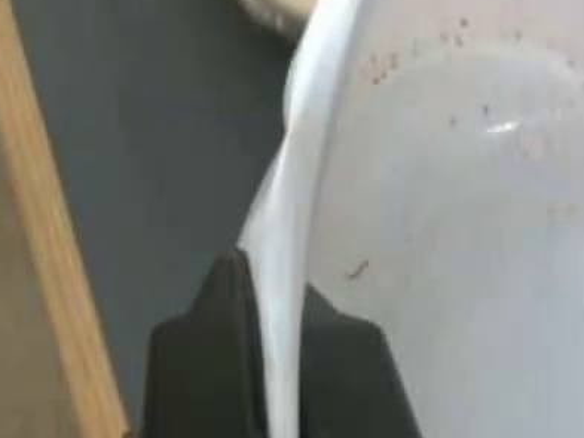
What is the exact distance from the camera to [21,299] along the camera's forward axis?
3.410 ft

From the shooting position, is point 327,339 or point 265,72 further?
point 265,72

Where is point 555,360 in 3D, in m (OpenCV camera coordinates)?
(0.066, 0.027, 0.192)

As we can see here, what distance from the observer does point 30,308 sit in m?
1.042

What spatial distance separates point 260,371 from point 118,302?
167 mm

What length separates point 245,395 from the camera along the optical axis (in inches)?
4.15

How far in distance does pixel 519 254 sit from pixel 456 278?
0.018m

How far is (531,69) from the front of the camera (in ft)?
0.629

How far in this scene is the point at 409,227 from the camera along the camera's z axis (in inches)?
7.12

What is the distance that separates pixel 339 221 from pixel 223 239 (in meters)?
0.119

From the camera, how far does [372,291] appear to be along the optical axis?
175 mm

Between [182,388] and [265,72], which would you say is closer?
[182,388]

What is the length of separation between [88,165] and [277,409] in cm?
19.6

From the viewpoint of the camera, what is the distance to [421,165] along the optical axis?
7.18 inches

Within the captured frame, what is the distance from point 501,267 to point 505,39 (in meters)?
0.042

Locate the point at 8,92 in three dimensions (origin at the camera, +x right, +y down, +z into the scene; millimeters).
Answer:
(-114, -39, 282)

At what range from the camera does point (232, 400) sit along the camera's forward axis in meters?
0.105

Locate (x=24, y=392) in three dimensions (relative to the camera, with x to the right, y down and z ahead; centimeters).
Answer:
(-39.0, 18.8, 100.0)

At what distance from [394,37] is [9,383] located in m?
0.954

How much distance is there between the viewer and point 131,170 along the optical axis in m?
0.284
